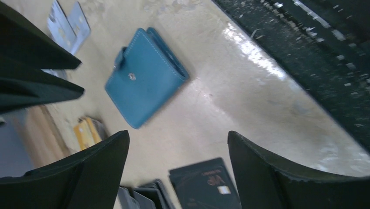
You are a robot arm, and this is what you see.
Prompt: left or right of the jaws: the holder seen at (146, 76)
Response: left

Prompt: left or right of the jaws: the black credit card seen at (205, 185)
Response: right

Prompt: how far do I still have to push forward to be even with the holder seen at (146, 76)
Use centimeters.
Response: 8.3

